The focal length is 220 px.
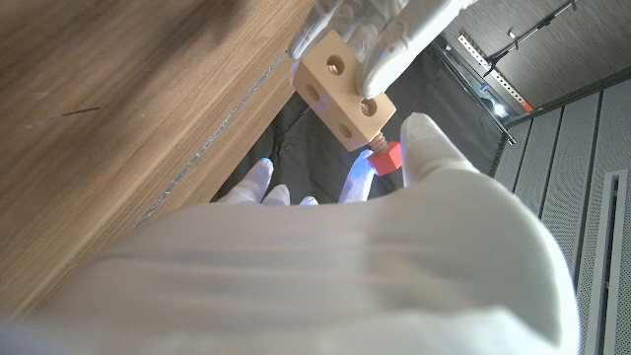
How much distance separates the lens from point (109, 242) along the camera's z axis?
0.858 ft

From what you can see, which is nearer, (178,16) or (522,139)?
(178,16)

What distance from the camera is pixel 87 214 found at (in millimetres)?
200

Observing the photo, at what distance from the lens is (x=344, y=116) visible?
130 millimetres

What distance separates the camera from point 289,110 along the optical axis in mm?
675

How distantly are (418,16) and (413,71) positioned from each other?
2.845ft

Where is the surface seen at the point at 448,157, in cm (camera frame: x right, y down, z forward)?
(5.1, -1.0, 8.8)

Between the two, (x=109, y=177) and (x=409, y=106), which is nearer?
(x=109, y=177)

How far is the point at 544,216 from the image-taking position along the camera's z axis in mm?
1329

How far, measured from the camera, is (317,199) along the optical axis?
2.148 feet

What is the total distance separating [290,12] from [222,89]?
153mm

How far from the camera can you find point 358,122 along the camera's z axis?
0.13 m

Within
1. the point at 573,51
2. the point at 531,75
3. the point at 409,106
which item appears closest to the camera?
the point at 409,106

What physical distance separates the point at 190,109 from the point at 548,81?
2354 millimetres

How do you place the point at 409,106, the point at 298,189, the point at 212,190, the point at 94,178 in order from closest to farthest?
1. the point at 94,178
2. the point at 212,190
3. the point at 298,189
4. the point at 409,106

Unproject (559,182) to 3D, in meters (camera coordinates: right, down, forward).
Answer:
(1.500, -0.011, 1.371)

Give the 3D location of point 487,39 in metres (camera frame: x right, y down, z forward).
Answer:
(1.267, -1.012, 1.655)

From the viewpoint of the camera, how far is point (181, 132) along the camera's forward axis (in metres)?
0.26

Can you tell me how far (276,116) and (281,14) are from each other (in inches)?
14.41

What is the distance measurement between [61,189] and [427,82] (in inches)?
40.16

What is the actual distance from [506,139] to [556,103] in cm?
120.6

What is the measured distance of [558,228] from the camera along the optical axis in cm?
125.8

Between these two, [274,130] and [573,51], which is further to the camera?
[573,51]
